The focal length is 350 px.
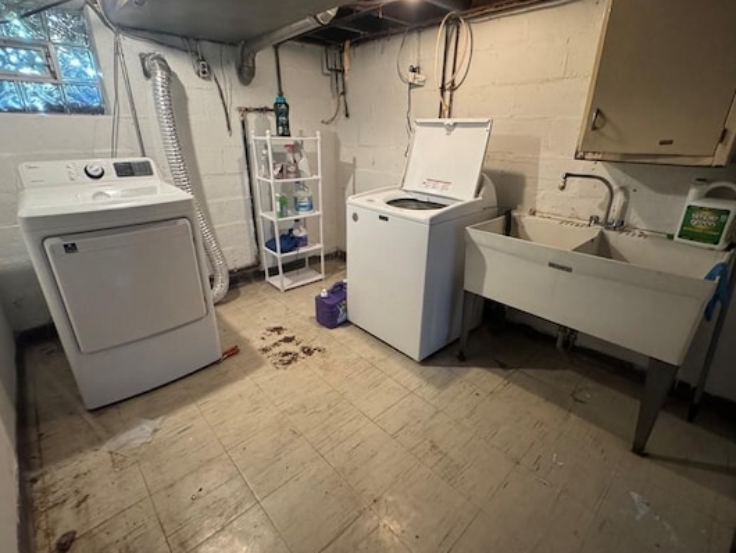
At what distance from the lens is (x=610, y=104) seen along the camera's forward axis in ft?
4.75

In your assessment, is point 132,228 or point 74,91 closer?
point 132,228

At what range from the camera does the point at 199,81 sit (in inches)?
99.5

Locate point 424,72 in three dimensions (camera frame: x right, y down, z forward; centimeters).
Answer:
(41, -147, 249)

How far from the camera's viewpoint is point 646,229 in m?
1.80

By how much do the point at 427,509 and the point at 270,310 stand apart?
71.5 inches

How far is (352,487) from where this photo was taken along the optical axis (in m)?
1.41

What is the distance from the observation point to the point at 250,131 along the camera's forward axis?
2.86 metres

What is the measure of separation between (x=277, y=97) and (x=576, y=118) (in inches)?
87.9

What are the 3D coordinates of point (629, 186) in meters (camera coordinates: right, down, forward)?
(1.37, -0.47, 1.81)

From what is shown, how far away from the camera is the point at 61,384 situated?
6.32 ft

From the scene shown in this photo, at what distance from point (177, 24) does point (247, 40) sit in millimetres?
524

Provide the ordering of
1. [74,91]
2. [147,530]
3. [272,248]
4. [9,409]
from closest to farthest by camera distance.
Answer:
[147,530] → [9,409] → [74,91] → [272,248]

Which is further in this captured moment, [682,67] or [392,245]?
[392,245]

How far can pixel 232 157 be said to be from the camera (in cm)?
283

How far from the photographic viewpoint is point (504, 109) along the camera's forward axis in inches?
85.1

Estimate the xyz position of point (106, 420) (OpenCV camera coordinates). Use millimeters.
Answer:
(-1274, 697, 1704)

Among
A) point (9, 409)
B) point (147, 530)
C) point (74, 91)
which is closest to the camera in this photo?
point (147, 530)

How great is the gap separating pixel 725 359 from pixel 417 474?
1.63 metres

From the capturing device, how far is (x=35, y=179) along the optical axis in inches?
74.7

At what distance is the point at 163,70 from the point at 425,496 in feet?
9.34

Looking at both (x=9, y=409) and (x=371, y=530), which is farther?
(x=9, y=409)

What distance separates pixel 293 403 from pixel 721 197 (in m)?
2.23
